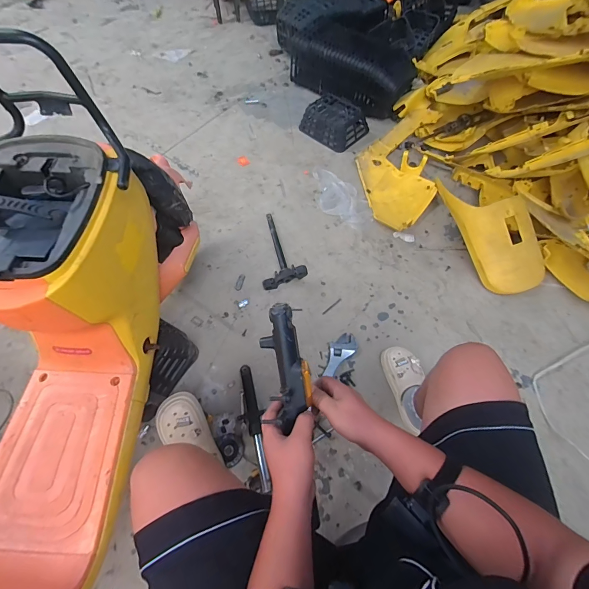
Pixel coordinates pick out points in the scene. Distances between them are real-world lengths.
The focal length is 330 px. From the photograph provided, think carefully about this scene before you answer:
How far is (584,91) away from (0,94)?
1832 millimetres

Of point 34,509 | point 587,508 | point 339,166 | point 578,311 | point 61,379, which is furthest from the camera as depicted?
point 339,166

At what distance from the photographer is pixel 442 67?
6.041 ft

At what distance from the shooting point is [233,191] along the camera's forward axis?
1.51m

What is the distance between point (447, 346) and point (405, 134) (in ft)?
3.68

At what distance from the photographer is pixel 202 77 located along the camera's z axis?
2.05 metres

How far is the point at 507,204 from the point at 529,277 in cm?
29.0

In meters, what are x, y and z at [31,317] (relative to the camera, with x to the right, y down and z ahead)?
(-0.468, 0.040, 0.614)

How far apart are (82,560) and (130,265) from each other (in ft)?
1.81

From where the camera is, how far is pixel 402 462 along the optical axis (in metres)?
0.44

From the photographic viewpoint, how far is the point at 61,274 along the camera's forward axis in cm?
57.6

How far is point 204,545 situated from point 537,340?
1.20m

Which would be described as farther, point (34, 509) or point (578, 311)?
point (578, 311)

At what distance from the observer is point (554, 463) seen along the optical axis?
0.96 meters

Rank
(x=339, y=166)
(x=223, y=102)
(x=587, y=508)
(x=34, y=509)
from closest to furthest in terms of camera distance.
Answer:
(x=34, y=509), (x=587, y=508), (x=339, y=166), (x=223, y=102)

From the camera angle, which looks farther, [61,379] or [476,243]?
[476,243]

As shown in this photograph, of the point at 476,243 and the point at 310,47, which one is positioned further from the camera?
the point at 310,47

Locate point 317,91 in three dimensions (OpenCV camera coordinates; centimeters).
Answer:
(13.7, -118.7, 187.7)

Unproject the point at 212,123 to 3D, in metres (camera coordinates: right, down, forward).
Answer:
(-0.441, -0.929, 1.772)

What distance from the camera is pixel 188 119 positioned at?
71.30 inches

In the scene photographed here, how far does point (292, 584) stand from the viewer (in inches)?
14.71

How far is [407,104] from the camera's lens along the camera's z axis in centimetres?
171.0

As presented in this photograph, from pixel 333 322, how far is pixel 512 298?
0.68 meters
